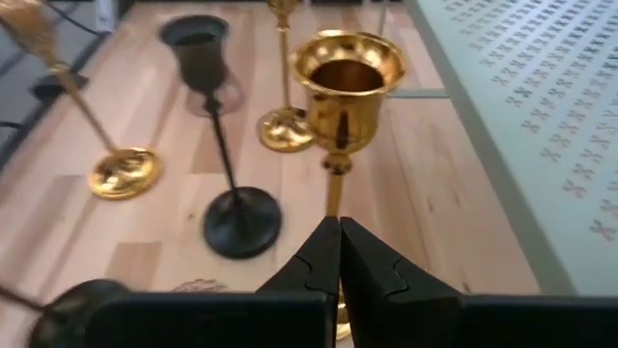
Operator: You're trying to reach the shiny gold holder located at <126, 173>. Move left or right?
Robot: left
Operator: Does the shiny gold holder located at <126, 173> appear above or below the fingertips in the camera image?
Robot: above
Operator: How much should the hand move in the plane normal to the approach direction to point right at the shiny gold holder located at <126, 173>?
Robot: left 18.5 centimetres, down 4.5 centimetres
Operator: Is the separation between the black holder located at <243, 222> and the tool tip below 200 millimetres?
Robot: yes
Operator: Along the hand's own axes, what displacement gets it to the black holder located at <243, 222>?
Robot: left 6.5 centimetres, down 7.1 centimetres, forward 13.2 centimetres
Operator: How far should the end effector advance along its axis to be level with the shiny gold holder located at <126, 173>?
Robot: approx. 18.1 centimetres
